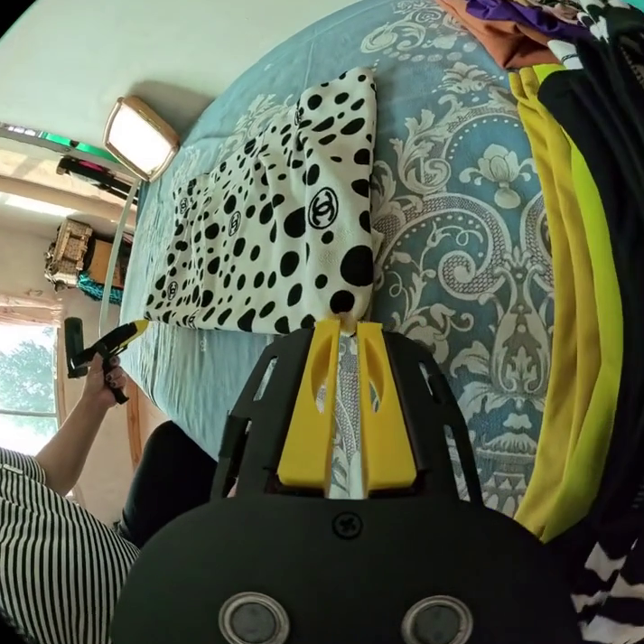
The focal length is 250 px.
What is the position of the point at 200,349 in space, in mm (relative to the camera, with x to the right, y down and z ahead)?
(-235, 50, 463)

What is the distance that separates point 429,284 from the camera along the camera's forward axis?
0.674 ft

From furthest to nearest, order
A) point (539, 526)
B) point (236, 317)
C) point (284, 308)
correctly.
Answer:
point (236, 317)
point (284, 308)
point (539, 526)

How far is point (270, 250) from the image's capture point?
0.35m

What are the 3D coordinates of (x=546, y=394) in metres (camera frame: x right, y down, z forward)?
(0.162, 0.052, 0.133)

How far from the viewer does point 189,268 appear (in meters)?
0.56

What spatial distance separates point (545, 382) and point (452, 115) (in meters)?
0.28

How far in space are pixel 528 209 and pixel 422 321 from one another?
0.450 ft

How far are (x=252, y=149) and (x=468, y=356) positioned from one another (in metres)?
0.53

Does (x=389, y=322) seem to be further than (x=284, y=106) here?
No

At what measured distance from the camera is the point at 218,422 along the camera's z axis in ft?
1.29

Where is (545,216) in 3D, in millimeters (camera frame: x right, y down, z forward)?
(180, -90, 147)

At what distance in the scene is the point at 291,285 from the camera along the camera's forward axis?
302 millimetres

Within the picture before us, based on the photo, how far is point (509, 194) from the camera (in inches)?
6.53

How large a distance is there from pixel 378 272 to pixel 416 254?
0.140ft

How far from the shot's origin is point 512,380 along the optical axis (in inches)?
6.00

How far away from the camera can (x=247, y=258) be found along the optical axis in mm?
384

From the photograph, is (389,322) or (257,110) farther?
(257,110)

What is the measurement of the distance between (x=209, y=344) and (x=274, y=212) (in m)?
0.26

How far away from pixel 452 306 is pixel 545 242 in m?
0.10

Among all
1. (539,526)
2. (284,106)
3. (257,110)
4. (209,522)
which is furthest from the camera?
(257,110)

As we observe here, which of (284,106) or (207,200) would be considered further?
(207,200)

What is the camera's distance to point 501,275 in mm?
169
